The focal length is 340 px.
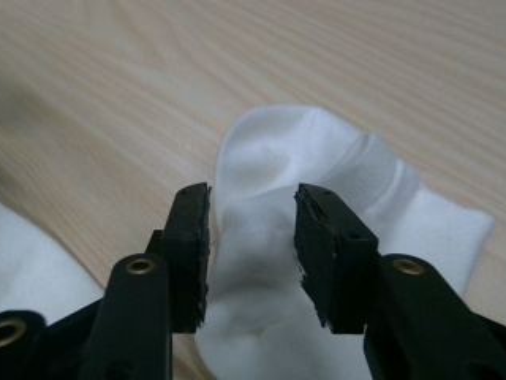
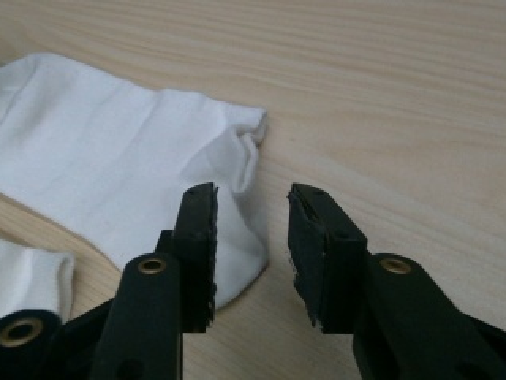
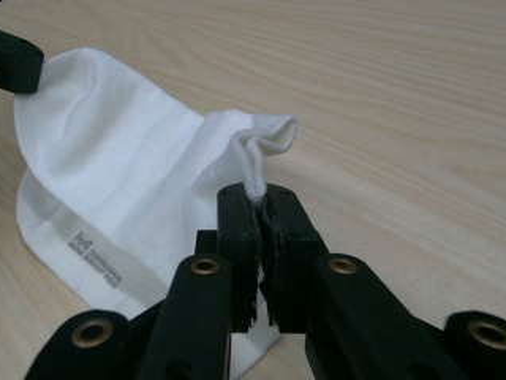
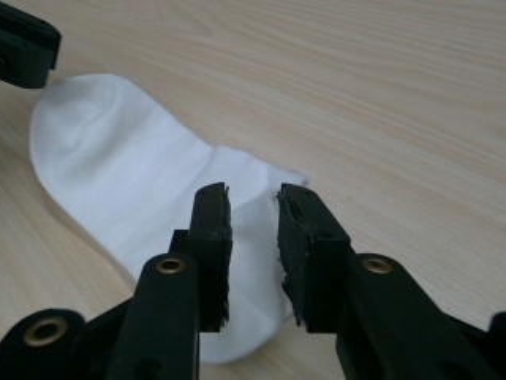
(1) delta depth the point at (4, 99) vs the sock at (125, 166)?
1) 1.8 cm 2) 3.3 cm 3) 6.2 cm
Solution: 3)
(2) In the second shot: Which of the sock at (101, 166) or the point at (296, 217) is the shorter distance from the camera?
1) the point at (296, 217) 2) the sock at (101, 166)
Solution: 1)
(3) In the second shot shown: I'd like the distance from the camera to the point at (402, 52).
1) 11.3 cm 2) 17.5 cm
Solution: 2)
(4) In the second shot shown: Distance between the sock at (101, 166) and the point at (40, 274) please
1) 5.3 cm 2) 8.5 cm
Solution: 1)
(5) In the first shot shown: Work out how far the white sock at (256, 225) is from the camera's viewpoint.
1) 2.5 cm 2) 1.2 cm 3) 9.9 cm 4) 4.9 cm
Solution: 3)
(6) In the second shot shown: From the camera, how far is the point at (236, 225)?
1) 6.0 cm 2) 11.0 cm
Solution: 2)
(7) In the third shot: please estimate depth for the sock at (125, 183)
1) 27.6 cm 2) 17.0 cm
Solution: 2)
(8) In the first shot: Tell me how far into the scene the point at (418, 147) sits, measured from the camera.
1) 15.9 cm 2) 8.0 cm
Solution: 1)
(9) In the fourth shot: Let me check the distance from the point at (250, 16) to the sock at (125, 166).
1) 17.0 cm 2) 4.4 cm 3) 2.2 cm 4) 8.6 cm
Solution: 1)
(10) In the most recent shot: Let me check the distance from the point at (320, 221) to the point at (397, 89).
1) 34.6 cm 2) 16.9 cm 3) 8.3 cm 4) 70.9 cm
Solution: 2)
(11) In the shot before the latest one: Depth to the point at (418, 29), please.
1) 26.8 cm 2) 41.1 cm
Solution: 1)
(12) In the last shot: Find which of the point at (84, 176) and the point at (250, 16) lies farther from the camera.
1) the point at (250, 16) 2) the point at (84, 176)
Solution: 1)
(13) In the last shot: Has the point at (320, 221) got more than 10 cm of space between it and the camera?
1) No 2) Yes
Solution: 1)
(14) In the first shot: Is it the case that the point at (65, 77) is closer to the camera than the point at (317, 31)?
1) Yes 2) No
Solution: 1)
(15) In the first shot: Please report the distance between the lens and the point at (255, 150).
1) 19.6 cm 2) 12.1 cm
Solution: 2)
